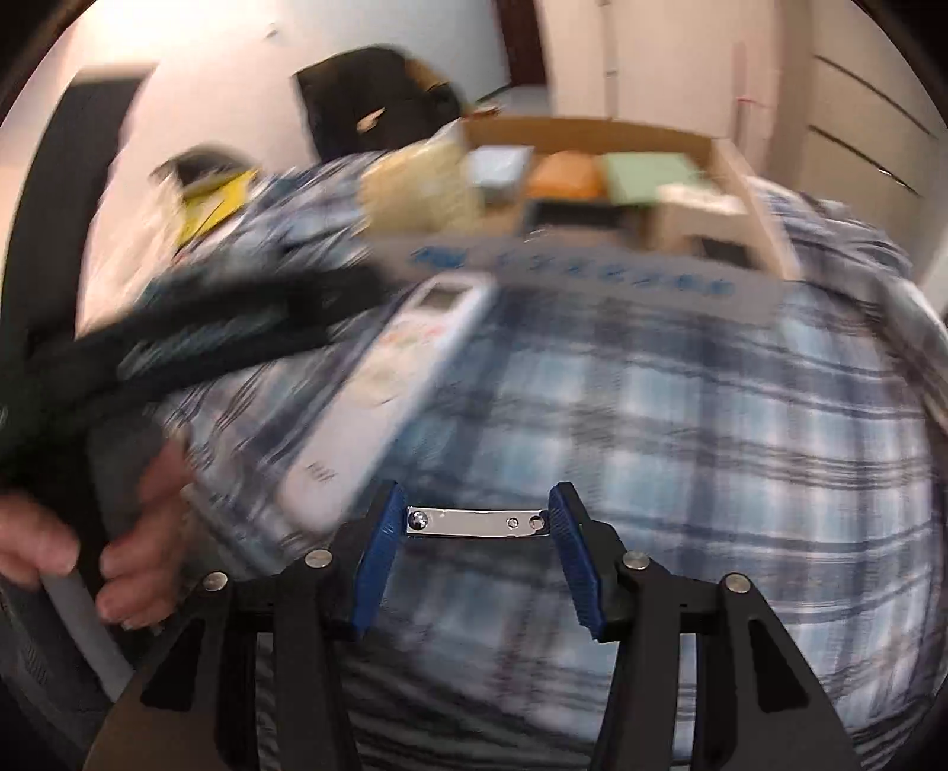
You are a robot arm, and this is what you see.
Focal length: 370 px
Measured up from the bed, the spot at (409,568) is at 0 cm.
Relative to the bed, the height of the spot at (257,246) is 3 cm.
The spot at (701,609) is 6 cm above the bed.
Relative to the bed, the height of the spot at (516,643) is 0 cm.
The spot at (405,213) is 5 cm above the bed.
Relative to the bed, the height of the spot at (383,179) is 6 cm.
